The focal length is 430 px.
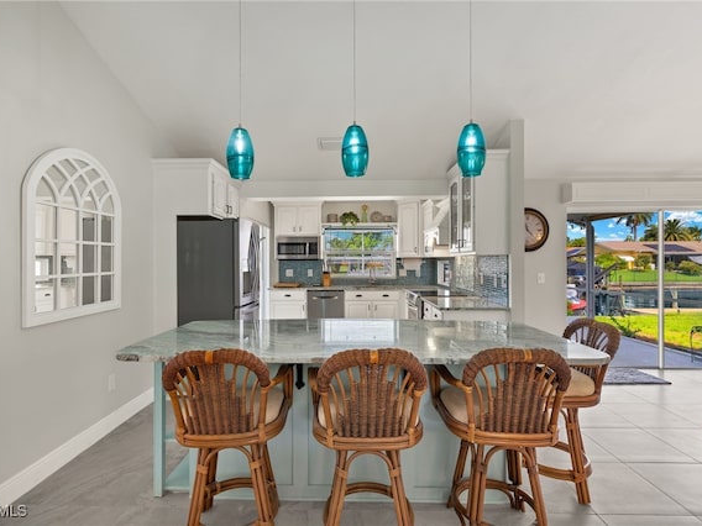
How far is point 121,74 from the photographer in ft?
10.9

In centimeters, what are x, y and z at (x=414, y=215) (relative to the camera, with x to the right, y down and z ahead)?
(93, -70, 642)

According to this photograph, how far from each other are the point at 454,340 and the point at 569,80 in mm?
2475

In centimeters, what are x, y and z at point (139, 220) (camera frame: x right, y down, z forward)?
(-185, -37, 371)

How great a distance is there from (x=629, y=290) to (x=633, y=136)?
6.43 feet

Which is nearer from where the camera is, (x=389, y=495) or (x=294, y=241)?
(x=389, y=495)

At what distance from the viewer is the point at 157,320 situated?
3.99 meters

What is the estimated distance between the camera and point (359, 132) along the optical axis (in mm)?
2372

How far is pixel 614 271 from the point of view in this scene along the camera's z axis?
5265mm

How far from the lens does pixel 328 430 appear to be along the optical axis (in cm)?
177

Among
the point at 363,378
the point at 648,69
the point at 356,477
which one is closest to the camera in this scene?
the point at 363,378

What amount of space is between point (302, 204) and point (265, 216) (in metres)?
0.63

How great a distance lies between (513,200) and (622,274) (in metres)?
2.32

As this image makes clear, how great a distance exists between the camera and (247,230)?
461 centimetres

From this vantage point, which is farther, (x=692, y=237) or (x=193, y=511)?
(x=692, y=237)

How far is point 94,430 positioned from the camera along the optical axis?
2984 mm

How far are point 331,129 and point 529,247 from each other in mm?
2686

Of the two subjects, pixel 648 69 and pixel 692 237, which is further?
pixel 692 237

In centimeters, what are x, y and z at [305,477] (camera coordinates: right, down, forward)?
(-24, 114, 230)

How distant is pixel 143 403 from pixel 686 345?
5.95 metres

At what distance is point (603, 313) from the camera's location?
17.5 ft

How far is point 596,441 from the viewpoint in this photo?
10.2 ft

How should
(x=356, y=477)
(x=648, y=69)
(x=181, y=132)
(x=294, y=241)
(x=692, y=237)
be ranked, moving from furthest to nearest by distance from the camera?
(x=294, y=241) > (x=692, y=237) > (x=181, y=132) > (x=648, y=69) > (x=356, y=477)
